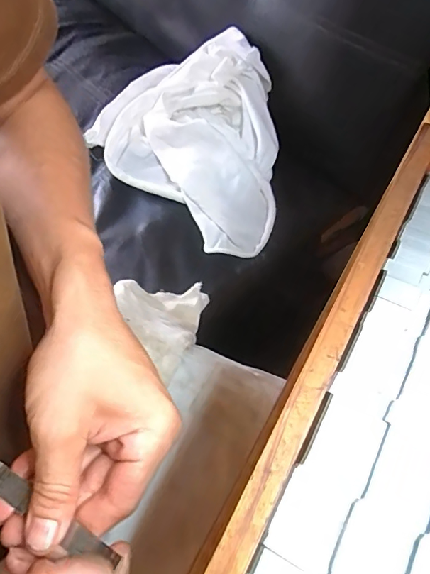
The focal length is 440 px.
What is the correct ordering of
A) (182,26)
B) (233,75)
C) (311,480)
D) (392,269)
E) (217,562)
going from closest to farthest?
(217,562), (311,480), (392,269), (233,75), (182,26)

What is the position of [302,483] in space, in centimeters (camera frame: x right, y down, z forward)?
(3.5, 7.9, 17.9)

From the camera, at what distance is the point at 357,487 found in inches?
7.01

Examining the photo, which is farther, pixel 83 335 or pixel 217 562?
pixel 83 335

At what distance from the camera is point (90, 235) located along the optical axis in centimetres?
28.4

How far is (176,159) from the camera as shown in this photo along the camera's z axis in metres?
0.778

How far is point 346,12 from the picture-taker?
28.28 inches

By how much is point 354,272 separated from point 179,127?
62.3 centimetres

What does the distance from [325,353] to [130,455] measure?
0.116m

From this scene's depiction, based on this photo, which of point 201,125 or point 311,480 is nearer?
point 311,480

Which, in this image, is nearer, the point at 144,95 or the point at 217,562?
the point at 217,562

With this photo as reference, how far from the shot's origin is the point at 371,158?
779 millimetres

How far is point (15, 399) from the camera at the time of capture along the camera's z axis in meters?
0.313

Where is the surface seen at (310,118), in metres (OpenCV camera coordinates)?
(0.181, -0.319, 0.834)

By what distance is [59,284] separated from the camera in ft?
0.820

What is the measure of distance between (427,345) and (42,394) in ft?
0.618

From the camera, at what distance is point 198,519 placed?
41.9 centimetres

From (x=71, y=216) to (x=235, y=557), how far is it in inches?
8.79

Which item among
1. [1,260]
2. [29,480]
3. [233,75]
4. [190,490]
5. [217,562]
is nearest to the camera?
[217,562]

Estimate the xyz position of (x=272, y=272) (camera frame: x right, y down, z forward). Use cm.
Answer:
(9.6, -2.5, 73.2)

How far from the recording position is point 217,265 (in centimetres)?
71.3

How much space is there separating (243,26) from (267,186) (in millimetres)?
344

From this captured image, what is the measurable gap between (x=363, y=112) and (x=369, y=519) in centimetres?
72.4
